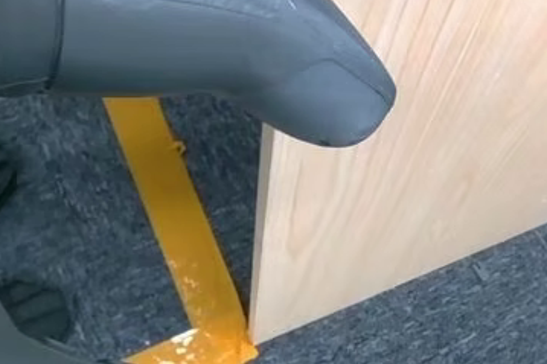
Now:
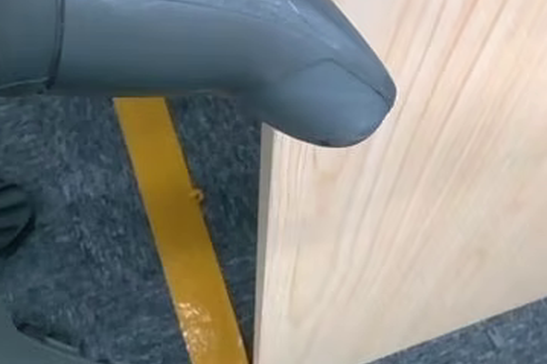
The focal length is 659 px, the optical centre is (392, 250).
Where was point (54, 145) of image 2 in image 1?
[28, 103]
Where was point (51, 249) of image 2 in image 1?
[35, 206]
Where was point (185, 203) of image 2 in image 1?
[166, 155]
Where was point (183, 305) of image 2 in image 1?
[173, 255]
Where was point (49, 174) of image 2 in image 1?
[26, 132]
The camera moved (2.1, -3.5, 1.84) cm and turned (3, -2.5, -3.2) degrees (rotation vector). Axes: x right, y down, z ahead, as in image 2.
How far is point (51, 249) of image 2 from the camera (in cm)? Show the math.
Same point in image 1: (35, 206)
Lens distortion: small
Without the rotation = (35, 206) rotated by (-3, 2.5, 3.2) degrees = (74, 223)
Parallax in y = 223 - 249 = -26 px
Pixels from centre = 223 - 250 = -27 px
Depth = (focal length * move down - pixels from centre * move ahead) / parallax = (659 * (-3.5) - (-27) * 1.84) / (-26) = (-2306.5 - (-49.68)) / (-26) = -2256.82 / (-26) = 86.8 cm
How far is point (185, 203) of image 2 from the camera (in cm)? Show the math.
Same point in image 1: (166, 155)
Lens distortion: small
Without the rotation = (166, 155) rotated by (-3, 2.5, 3.2) degrees = (204, 180)
Parallax in y = 180 - 203 = -23 px
Pixels from centre = 180 - 250 = -70 px
Depth = (focal length * move down - pixels from centre * move ahead) / parallax = (659 * (-3.5) - (-70) * 1.84) / (-23) = (-2306.5 - (-128.8)) / (-23) = -2177.7 / (-23) = 94.7 cm
